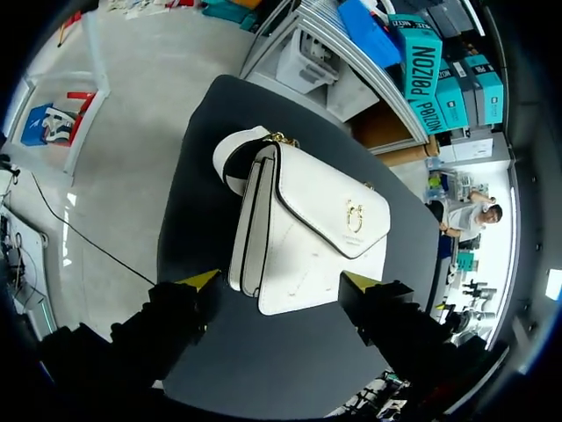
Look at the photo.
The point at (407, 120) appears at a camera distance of 68.9 centimetres.
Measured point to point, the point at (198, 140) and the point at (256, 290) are 14.4 centimetres apart.
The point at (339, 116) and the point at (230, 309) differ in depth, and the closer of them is the point at (230, 309).
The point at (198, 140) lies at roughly 16.0 centimetres from the camera.
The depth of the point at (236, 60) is 86.8 centimetres.
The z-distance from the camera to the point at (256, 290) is 12.1 centimetres.
